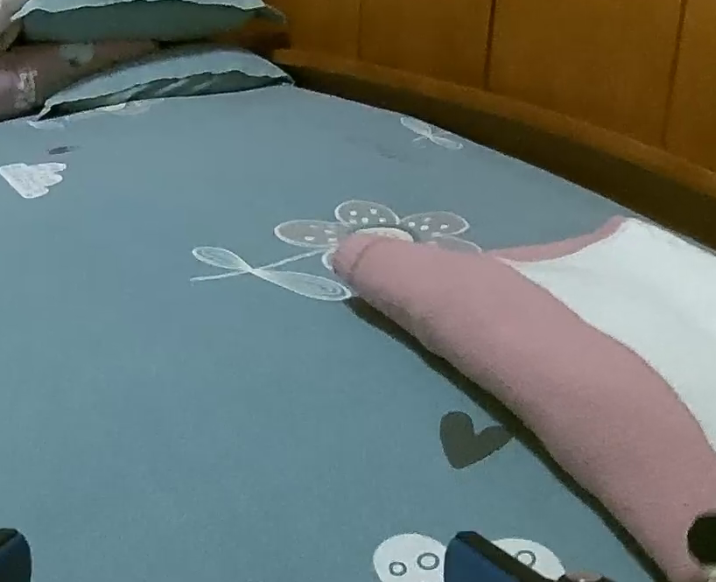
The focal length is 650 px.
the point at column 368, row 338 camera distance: 38.9 cm
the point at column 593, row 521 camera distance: 27.3 cm
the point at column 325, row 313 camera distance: 41.2 cm
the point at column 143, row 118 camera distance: 85.7 cm
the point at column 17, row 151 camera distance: 71.0 cm
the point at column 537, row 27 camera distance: 73.6 cm
